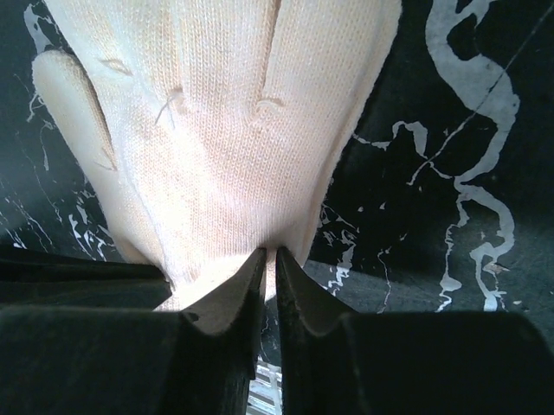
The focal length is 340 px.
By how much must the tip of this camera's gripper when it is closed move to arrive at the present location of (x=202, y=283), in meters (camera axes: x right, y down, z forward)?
(-0.034, 0.015, 0.014)

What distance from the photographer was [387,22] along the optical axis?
88mm

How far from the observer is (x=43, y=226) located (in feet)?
0.841

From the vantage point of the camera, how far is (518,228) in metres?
0.104

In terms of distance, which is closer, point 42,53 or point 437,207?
point 437,207

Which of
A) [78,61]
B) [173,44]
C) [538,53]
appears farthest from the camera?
[78,61]

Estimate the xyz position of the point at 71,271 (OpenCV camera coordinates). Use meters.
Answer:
(-0.101, 0.030, 0.165)

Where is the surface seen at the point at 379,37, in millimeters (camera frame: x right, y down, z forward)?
(27, -46, 90)

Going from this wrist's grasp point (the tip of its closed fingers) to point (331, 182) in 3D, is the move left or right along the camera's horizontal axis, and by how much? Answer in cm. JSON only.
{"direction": "right", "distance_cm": 2.2}

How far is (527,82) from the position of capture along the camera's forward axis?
8.4 cm

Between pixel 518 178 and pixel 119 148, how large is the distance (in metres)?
0.141

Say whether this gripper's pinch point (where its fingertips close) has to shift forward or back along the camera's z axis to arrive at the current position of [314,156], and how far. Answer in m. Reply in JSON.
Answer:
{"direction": "back", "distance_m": 0.037}

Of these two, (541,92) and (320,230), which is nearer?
(541,92)

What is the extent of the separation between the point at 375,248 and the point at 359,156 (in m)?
0.039

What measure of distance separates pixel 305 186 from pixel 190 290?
90mm

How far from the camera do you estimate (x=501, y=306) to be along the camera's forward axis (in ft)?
0.395

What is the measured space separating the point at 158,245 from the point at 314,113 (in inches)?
4.03

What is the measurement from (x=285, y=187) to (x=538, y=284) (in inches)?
3.53

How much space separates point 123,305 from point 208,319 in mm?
120

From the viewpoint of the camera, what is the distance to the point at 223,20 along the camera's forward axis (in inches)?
3.66

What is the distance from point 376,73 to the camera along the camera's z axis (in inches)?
3.84

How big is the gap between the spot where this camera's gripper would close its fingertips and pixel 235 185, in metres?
0.041

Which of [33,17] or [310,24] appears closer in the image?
[310,24]

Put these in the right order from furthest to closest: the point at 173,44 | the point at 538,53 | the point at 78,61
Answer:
the point at 78,61, the point at 173,44, the point at 538,53

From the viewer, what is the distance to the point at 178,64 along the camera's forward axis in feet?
0.343

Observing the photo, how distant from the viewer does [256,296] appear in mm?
107

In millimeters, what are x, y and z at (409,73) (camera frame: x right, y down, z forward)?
(37, -39, 95)
